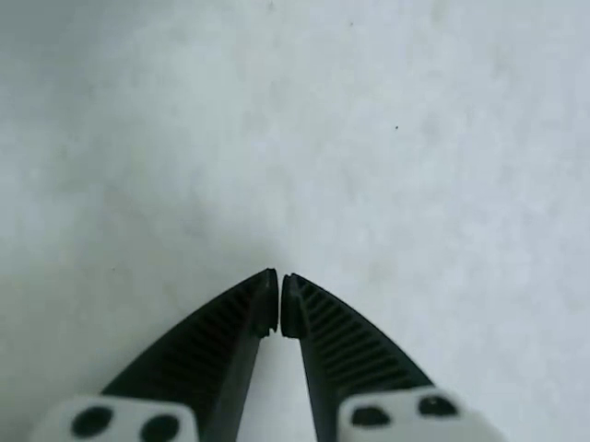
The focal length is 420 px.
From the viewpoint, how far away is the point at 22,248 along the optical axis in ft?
0.47

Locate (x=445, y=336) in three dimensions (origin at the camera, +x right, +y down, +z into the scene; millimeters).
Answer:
(53, 42, 143)

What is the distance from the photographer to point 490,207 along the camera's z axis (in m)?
0.15

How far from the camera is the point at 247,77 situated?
0.489 feet

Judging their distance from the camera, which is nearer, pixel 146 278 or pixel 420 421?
pixel 420 421

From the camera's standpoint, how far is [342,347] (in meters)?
0.10

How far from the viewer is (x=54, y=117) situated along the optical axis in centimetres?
14.4

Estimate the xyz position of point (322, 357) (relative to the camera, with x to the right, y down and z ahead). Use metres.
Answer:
(0.007, 0.032, 0.093)

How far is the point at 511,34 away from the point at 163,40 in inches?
4.87

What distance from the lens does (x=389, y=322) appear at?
0.467ft

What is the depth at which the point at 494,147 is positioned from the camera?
0.15 metres

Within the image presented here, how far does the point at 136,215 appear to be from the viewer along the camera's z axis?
0.14m

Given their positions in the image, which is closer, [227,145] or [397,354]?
[397,354]

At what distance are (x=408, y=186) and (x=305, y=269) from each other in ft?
0.15

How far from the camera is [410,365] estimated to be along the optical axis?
9.0 centimetres

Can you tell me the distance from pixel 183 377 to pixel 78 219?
83 mm

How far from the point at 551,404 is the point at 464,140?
95mm

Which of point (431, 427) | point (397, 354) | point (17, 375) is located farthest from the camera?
point (17, 375)

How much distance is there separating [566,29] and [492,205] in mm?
70

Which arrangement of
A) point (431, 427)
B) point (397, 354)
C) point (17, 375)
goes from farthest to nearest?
point (17, 375)
point (397, 354)
point (431, 427)

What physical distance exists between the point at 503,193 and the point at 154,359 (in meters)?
0.12

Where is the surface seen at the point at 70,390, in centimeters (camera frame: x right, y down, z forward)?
(-7.2, 5.8, 13.8)
